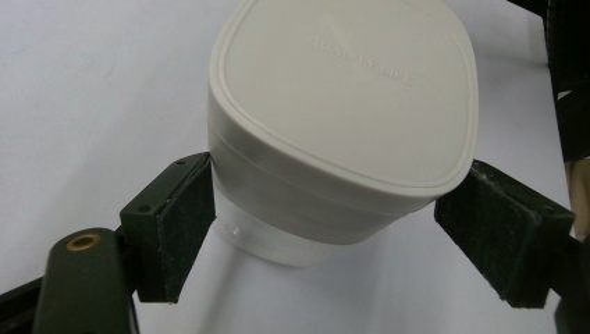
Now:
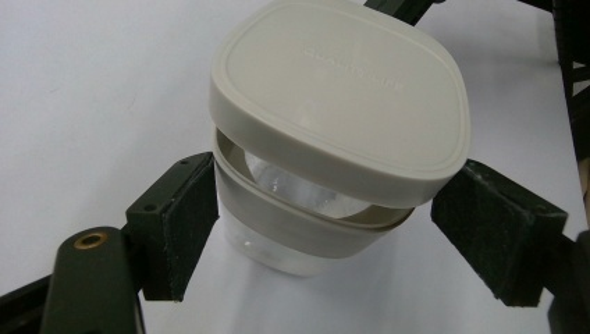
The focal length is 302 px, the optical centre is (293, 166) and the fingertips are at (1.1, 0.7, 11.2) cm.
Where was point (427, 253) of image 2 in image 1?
[420, 248]
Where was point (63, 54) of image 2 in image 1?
[30, 13]
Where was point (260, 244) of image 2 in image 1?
[249, 230]
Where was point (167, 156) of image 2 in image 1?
[148, 132]
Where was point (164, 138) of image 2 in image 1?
[146, 113]
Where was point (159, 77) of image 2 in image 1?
[141, 47]
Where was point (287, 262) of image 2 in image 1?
[279, 251]
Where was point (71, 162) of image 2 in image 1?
[38, 132]
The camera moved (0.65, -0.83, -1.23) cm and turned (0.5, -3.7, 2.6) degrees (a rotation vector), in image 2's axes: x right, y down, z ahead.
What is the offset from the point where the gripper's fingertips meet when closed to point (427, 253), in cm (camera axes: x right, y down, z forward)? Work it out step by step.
Match in image 1: (420, 248)
Lens distortion: small
Without the rotation = (420, 248) rotated by (-0.5, 3.7, -2.6) degrees = (448, 247)
Shift in x = 448 - 427 = 21 px
Pixels from centre = 448 - 293 = 155 px
Depth = (focal length × move right - pixels from centre × move ahead) / shift = (302 × 0.65 - 155 × (-1.23)) / 21 = (196.3 - (-190.65)) / 21 = 386.95 / 21 = 18.4 cm
Right of the camera = (x - centre x) × depth / focal length = (427 - 293) × 18.4 / 302 = 8.2 cm
Down from the camera = (y - centre y) × depth / focal length = (253 - 166) × 18.4 / 302 = 5.3 cm
From the fingertips = (right, down, depth) - fingertips = (8.2, 5.3, 18.4) - (1.1, 0.7, 11.2) = (7.1, 4.6, 7.2) cm
Would closing now pinch that exact spot? no
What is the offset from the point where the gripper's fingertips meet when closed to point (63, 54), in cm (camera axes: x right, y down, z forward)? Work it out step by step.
Match in image 1: (30, 13)
Lens distortion: small
Without the rotation = (30, 13) rotated by (-0.5, 3.7, -2.6) degrees = (57, 35)
Shift in y = 35 - 54 = -19 px
Pixels from centre = 35 - 166 = -131 px
Depth = (focal length × move down - pixels from centre × move ahead) / shift = (302 × (-0.83) - (-131) × (-1.23)) / (-19) = (-250.66 - 161.13) / (-19) = -411.79 / (-19) = 21.7 cm
Right of the camera ≈ -16.7 cm
Down from the camera ≈ -8.1 cm
From the fingertips = (right, down, depth) - fingertips = (-16.7, -8.1, 21.7) - (1.1, 0.7, 11.2) = (-17.8, -8.8, 10.5) cm
Would closing now pinch that exact spot? no
